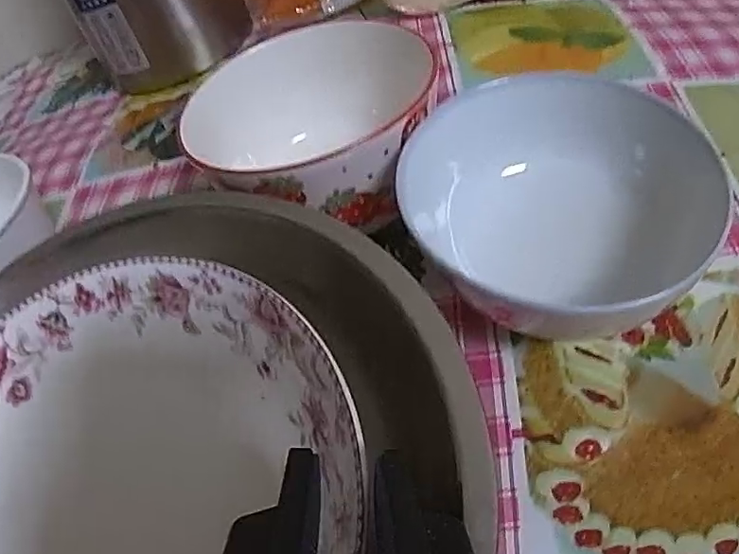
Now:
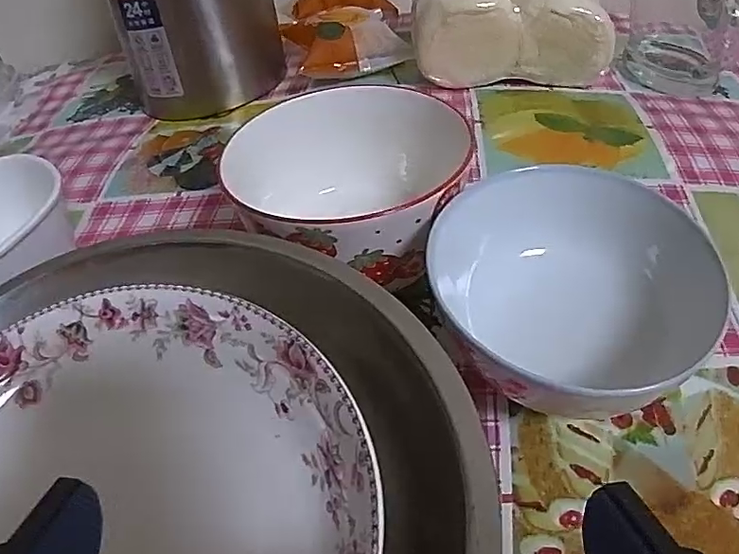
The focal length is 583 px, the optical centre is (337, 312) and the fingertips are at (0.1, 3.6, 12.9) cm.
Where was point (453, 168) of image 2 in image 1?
[415, 93]
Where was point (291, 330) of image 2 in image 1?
[260, 286]
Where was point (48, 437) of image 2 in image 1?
[44, 430]
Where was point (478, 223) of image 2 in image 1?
[449, 146]
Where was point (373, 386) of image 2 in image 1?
[351, 333]
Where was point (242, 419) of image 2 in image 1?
[227, 384]
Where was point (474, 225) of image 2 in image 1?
[446, 149]
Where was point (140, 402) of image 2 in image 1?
[128, 380]
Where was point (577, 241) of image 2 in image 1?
[561, 151]
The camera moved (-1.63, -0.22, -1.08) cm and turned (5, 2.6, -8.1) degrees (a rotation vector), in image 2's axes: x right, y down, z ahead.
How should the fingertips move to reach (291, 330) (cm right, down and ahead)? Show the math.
Same point in image 1: (260, 286)
Lens distortion: small
Corrected for the turn = (260, 286) rotated by (-5, -2.6, 8.1) degrees = (234, 324)
Disparity in x = 234 - 291 = -57 px
Pixels from centre = 234 - 337 = -103 px
Depth = (focal length × move right - pixels from centre × move ahead) / disparity = (583 × (-1.63) - (-103) × (-1.08)) / (-57) = (-950.29 - 111.24) / (-57) = -1061.53 / (-57) = 18.6 cm
Right of the camera = (x - centre x) × depth / focal length = (291 - 337) × 18.6 / 583 = -1.5 cm
Down from the camera = (y - centre y) × depth / focal length = (330 - 312) × 18.6 / 583 = 0.6 cm
Offset = (right, down, depth) - fingertips = (-1.5, 0.6, 18.6) - (0.1, 3.6, 12.9) = (-1.6, -3.0, 5.7) cm
Between the fingers? no
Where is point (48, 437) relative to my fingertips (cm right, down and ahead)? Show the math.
Same point in image 1: (44, 430)
Lens distortion: too large to triangulate
Depth ≈ 19.8 cm
Right of the camera ≈ -10.9 cm
Down from the camera ≈ 4.7 cm
Offset = (right, down, depth) - fingertips = (-10.9, 4.7, 19.8) - (0.1, 3.6, 12.9) = (-11.0, 1.1, 6.9) cm
Between the fingers? no
